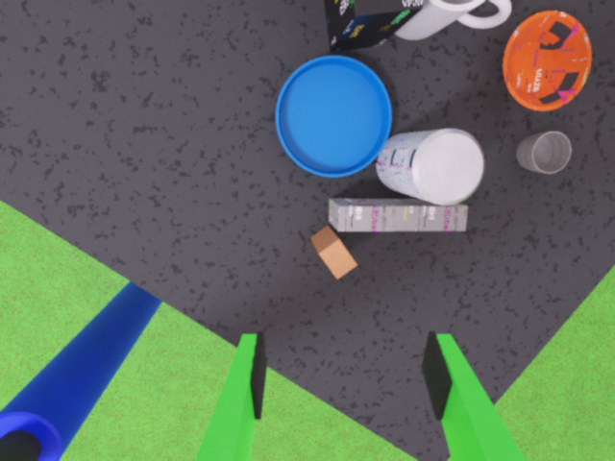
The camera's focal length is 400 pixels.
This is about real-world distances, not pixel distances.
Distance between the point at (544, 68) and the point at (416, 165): 24.0 cm
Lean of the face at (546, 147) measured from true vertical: 89°
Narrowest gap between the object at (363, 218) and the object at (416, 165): 0.9 cm
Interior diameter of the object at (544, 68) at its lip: 9.1 cm
